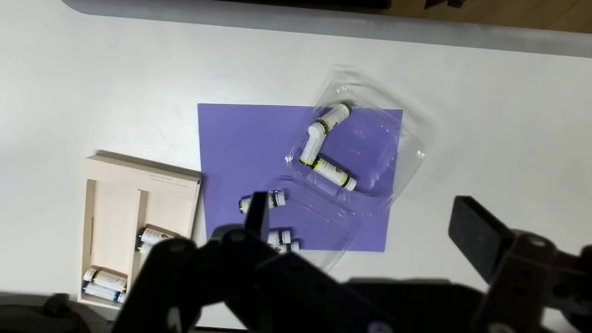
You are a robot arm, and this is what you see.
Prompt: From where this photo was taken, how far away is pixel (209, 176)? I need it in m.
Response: 0.578m from the camera.

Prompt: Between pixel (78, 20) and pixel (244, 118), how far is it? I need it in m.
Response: Roughly 0.278m.

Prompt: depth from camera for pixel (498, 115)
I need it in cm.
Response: 55.1cm from the camera.

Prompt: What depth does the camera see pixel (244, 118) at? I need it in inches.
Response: Around 21.6in.

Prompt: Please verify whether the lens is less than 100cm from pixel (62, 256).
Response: Yes.

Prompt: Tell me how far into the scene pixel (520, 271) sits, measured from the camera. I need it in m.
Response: Maybe 0.093m.

